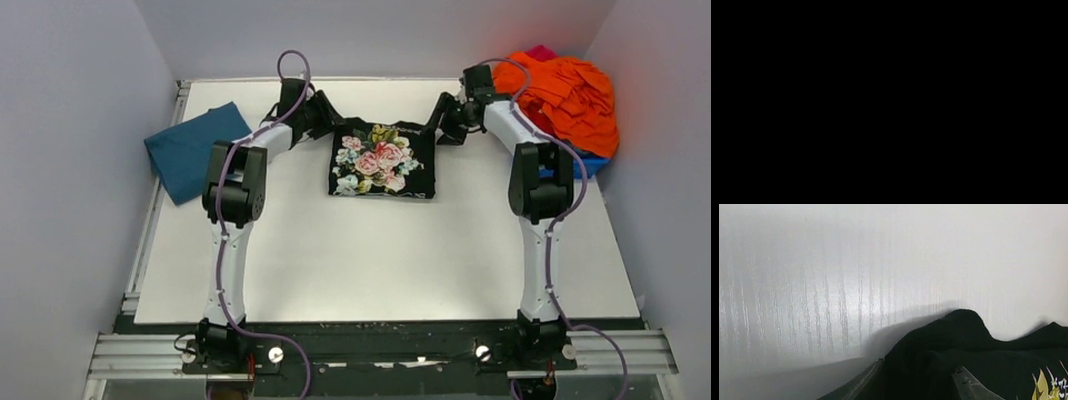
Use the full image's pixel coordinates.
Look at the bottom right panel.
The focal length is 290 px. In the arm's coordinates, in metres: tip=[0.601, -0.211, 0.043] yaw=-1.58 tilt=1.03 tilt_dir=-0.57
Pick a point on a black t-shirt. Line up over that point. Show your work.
Black t-shirt: pixel (983, 348)
Where the gripper would land: (913, 373)
Error right in the picture ≈ 0.065 m
Error up in the picture ≈ 0.008 m
Picture right, in the arm's axes = (cos(yaw), sin(yaw)) = (cos(-1.58), sin(-1.58)) = (-0.009, -1.000)
Picture up, in the arm's axes = (-sin(yaw), cos(yaw)) = (1.000, -0.009)
Move = error right × picture right + error up × picture up = 0.065 × (-0.009, -1.000) + 0.008 × (1.000, -0.009) = (0.007, -0.065) m
Target = tip + move = (0.601, -0.211) + (0.007, -0.065) = (0.608, -0.276) m
Length of the move = √(0.007² + (-0.065)²) = 0.065 m
Lined up before the move (within 0.02 m)? 0.065 ≥ 0.02, so no
